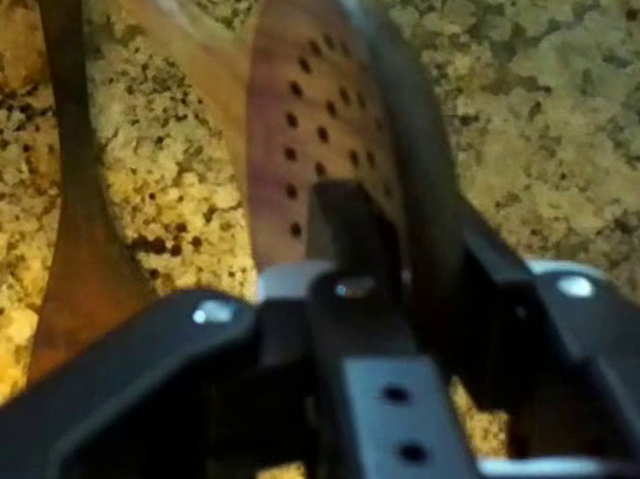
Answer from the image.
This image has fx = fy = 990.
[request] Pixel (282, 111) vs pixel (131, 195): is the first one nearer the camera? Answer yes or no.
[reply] Yes.
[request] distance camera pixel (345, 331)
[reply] 11.8 cm.
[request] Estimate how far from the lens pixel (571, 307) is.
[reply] 12.9 cm.
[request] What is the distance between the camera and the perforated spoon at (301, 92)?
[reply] 18.0 cm.
